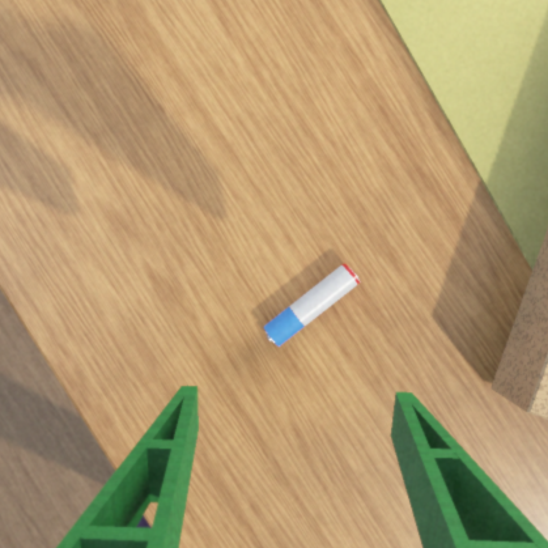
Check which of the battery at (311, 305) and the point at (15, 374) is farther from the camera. I'd go with the point at (15, 374).
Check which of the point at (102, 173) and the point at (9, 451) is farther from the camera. I'd go with the point at (9, 451).
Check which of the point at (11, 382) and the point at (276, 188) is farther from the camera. I'd go with the point at (11, 382).
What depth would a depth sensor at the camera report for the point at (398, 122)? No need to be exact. The point at (398, 122) sits about 24cm away.
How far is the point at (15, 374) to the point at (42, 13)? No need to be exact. About 104cm apart.
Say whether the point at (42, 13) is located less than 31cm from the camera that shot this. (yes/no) yes
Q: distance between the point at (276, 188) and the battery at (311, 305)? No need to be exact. About 5cm.
